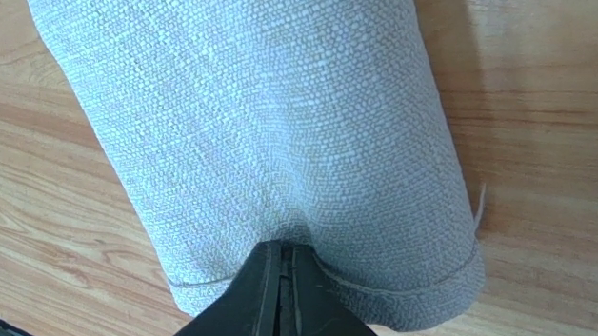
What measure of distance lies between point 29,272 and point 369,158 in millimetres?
197

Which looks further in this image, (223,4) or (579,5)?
(223,4)

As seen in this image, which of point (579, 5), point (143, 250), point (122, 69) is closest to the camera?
point (579, 5)

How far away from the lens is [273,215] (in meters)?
0.14

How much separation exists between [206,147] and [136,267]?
0.285 feet

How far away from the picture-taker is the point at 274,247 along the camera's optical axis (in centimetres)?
13.8

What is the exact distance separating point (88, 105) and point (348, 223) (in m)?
0.07

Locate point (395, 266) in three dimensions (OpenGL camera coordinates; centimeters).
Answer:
(2.0, -2.1, -13.1)

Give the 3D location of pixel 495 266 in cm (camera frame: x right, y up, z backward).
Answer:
(4.3, -2.2, -13.5)

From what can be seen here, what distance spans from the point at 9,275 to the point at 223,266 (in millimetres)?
165

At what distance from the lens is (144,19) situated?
0.13 metres

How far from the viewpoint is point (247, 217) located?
148 millimetres

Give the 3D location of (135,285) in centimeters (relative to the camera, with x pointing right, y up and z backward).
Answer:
(-5.9, -4.2, -21.9)

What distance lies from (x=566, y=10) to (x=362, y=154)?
44 millimetres

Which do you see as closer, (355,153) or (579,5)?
(579,5)

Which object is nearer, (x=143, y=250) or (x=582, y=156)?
(x=582, y=156)

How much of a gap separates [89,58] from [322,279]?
0.08 meters

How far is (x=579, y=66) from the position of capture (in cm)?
10.7

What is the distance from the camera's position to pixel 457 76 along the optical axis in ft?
0.39

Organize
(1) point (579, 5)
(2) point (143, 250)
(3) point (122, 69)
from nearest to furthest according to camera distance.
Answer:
(1) point (579, 5) → (3) point (122, 69) → (2) point (143, 250)

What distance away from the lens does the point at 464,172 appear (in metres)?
0.13

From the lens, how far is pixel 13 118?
0.683 ft

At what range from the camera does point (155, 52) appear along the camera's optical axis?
0.450ft
